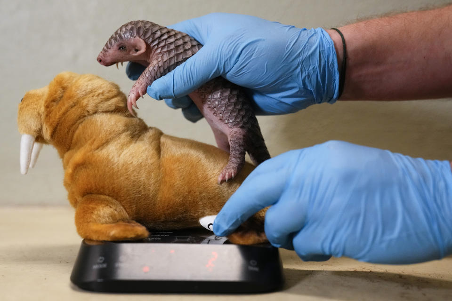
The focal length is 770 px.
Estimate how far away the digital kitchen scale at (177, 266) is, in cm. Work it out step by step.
Edges: (73, 266), (282, 266)
Physical size ≈ 13.4 cm
Size in pixels = 282 − 73 = 209 px
Depth = focal length × physical size ÷ size in pixels = 770 × 13.4 ÷ 209 = 49.4 cm
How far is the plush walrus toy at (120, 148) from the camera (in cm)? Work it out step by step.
Edges: (21, 98), (217, 212)
Physical size ≈ 16.1 cm
Size in pixels = √((217 − 21)² + (212 − 98)²) = 227 px
Depth = focal length × physical size ÷ size in pixels = 770 × 16.1 ÷ 227 = 54.6 cm
